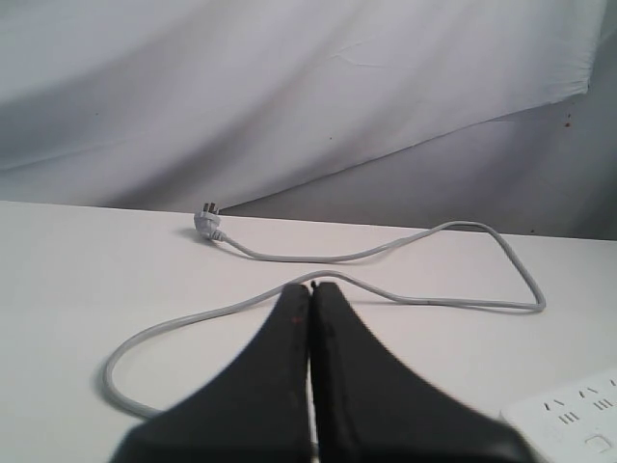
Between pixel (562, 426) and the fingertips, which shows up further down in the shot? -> Pixel (562, 426).
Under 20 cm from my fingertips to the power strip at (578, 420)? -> No.
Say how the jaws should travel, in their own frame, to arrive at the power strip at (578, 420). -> 20.9 cm right, then 21.1 cm down, then 19.0 cm forward.
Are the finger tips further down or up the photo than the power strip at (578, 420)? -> Up.
